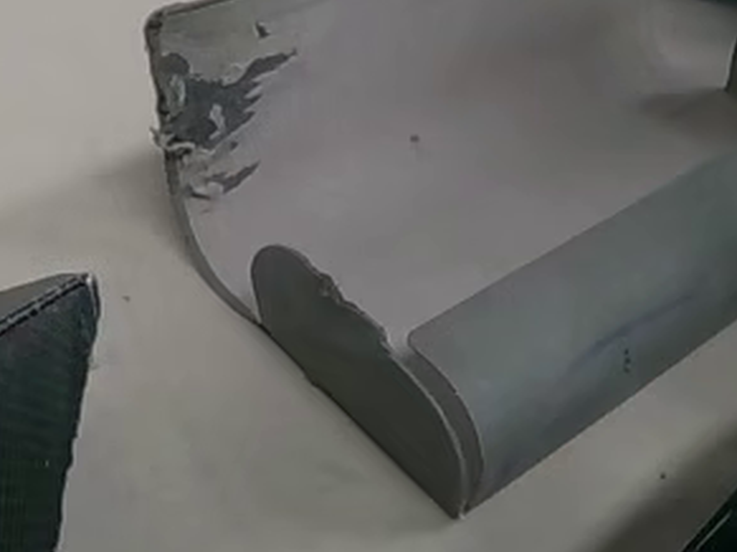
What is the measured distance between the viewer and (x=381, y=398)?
161mm

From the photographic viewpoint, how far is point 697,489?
0.556ft

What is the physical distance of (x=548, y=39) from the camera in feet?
0.83

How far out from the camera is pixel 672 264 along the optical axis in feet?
0.56

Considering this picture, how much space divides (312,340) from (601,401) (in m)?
0.05

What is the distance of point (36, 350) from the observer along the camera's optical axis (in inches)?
3.45

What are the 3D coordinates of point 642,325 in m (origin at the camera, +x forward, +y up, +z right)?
(0.167, -0.008, 0.045)

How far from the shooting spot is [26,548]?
3.29 inches

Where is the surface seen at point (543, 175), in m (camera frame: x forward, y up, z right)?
(0.230, 0.023, 0.040)

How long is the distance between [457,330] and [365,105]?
0.280ft

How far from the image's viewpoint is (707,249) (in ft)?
0.58

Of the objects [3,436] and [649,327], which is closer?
[3,436]

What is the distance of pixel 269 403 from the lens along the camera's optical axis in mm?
182

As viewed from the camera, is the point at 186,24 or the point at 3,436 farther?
the point at 186,24

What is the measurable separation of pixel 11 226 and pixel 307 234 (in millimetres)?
68

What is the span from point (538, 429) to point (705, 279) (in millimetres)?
45

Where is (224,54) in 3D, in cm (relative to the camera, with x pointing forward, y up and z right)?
(18.7, 4.2, -2.7)

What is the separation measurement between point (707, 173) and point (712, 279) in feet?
0.07

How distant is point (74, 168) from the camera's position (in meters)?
0.24

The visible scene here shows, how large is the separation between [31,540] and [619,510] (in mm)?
108

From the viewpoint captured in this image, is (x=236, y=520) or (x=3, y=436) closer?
(x=3, y=436)
